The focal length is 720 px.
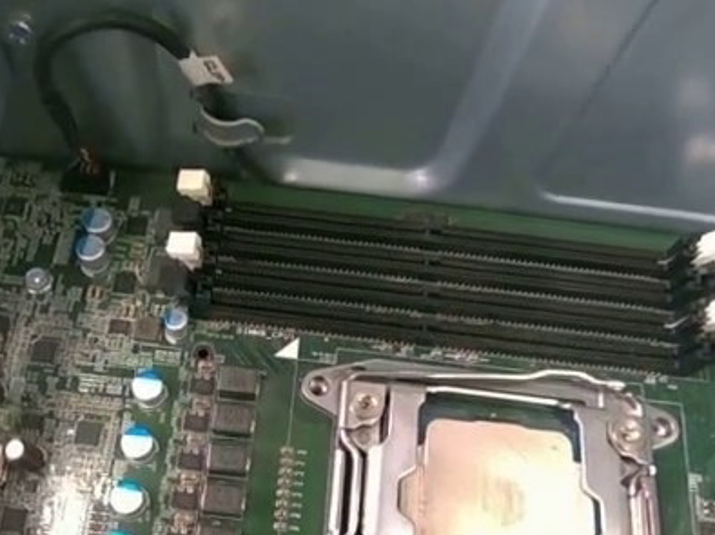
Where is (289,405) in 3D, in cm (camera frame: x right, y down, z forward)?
(-1.8, 3.7, 19.0)

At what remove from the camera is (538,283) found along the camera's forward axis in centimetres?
21.4

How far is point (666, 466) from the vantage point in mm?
199

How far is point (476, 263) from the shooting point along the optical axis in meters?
0.214

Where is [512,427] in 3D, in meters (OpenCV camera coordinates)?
(0.040, 0.041, 0.189)

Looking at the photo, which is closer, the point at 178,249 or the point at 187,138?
the point at 178,249

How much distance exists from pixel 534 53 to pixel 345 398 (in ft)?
0.309

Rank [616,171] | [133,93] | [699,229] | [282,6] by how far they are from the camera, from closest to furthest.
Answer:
[282,6] → [133,93] → [616,171] → [699,229]

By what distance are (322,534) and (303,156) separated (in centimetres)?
10.8

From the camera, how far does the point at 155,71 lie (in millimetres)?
183

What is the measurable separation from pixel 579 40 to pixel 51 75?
12.4cm

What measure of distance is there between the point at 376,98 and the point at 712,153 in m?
0.089

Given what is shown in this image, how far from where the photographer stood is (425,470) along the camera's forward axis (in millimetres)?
181

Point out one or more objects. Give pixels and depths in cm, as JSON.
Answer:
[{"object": "cpu", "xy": [499, 496], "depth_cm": 18.0}]

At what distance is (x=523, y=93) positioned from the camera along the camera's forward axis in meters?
0.186

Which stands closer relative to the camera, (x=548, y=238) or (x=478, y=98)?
(x=478, y=98)

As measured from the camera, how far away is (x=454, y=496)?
0.179m

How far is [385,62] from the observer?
0.598 feet
